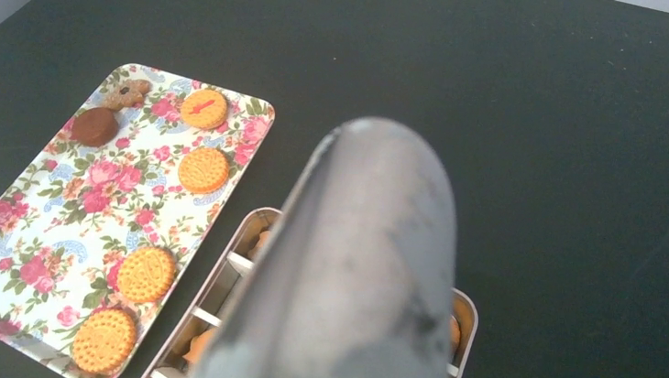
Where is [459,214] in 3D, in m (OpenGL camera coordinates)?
(0.111, -0.023, -0.354)

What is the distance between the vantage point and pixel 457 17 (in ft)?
1.585

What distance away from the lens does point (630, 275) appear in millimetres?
319

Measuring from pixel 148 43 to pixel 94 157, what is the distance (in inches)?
6.95

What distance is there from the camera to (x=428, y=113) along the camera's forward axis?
0.412 m

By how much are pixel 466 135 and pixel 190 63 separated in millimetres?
326

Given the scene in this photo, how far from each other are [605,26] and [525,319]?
0.365 metres

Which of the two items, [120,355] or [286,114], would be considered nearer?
[120,355]

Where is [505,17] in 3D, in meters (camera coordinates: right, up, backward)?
(0.203, 0.204, -0.478)

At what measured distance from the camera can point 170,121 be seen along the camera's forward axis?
1.390ft

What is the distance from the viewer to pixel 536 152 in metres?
0.382

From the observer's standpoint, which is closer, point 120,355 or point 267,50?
point 120,355

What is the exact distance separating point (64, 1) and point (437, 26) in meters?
0.516

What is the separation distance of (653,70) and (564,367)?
334 mm

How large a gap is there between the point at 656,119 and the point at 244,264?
1.358ft

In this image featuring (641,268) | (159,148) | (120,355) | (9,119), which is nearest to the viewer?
(120,355)

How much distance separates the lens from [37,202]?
38.3 centimetres

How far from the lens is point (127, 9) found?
1.748 feet

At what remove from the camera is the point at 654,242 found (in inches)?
13.07

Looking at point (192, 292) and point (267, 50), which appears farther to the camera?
point (267, 50)

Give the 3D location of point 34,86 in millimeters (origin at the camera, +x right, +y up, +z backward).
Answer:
(-364, 125, -470)

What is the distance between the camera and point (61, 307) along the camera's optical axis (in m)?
0.329

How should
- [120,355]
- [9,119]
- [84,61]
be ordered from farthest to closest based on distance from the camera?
[84,61] → [9,119] → [120,355]
